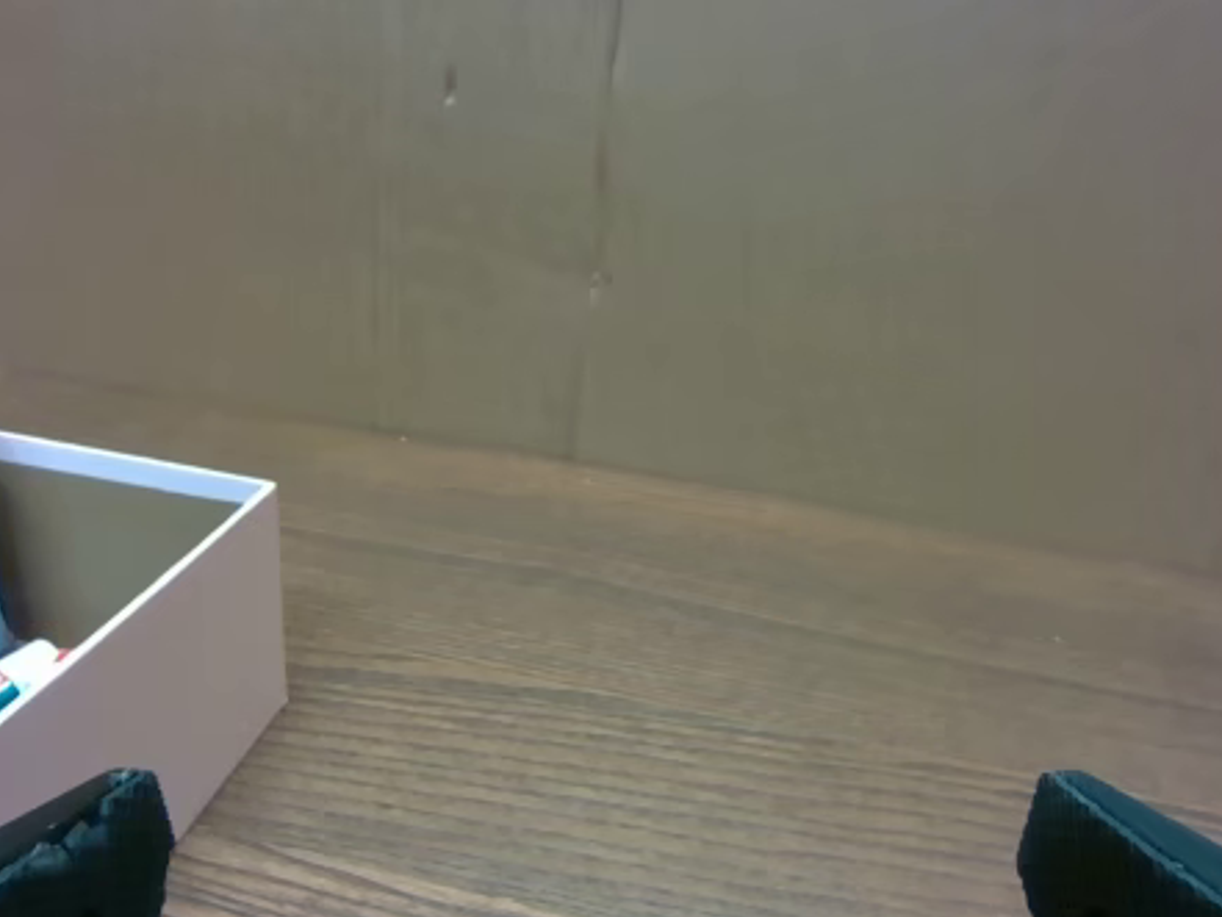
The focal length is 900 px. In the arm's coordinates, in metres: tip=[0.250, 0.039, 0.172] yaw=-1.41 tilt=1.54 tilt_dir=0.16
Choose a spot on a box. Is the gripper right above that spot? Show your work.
Box: at (137, 544)
Spot straight below the gripper: below the picture
Error right in the picture ≈ -0.169 m
Error up in the picture ≈ 0.244 m
Picture right, in the arm's axes = (cos(yaw), sin(yaw)) = (cos(-1.41), sin(-1.41)) = (0.160, -0.987)
Picture up, in the arm's axes = (-sin(yaw), cos(yaw)) = (0.987, 0.160)
Move = error right × picture right + error up × picture up = -0.169 × (0.160, -0.987) + 0.244 × (0.987, 0.160) = (0.214, 0.206) m
Target = tip + move = (0.250, 0.039) + (0.214, 0.206) = (0.464, 0.245) m
Distance to move = √(0.214² + 0.206²) = 0.297 m
Lined up (within 0.02 m)? 0.297 ≥ 0.02, so no
